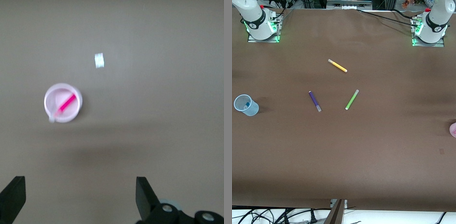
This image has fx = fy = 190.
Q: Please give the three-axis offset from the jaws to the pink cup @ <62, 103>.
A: left: 7.9 cm, up: 4.9 cm, forward: 37.3 cm
